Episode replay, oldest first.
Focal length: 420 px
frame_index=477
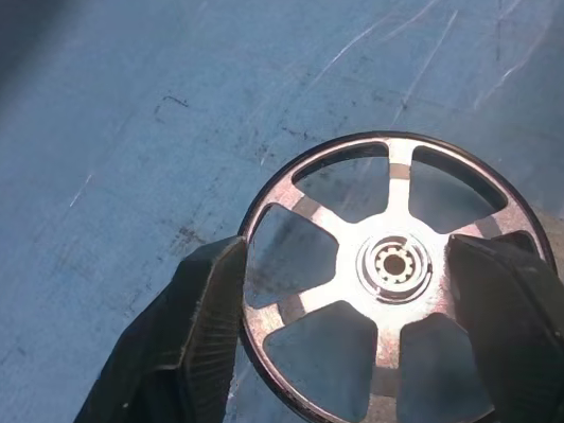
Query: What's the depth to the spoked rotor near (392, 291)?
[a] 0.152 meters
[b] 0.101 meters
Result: b
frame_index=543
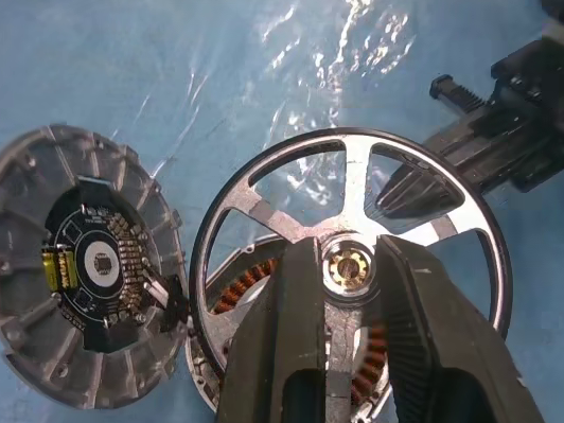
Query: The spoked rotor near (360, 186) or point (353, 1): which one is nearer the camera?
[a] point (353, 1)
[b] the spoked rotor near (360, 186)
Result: b
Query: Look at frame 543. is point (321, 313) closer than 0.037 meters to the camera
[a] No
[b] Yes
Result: a
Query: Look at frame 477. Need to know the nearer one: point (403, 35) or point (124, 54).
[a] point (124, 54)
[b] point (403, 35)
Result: b
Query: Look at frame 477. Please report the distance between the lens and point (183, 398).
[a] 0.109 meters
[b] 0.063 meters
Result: b
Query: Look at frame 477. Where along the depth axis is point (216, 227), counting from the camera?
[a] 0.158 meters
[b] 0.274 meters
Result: a
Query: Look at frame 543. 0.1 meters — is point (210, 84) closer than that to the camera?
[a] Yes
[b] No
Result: b
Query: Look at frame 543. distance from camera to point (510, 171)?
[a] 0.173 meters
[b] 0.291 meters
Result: a
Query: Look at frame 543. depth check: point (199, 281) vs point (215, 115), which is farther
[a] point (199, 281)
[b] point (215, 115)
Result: b
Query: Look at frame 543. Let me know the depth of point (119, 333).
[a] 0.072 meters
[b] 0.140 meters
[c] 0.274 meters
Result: b
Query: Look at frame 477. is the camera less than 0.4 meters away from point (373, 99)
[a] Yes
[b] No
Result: a
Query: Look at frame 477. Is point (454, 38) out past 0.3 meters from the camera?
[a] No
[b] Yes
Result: a
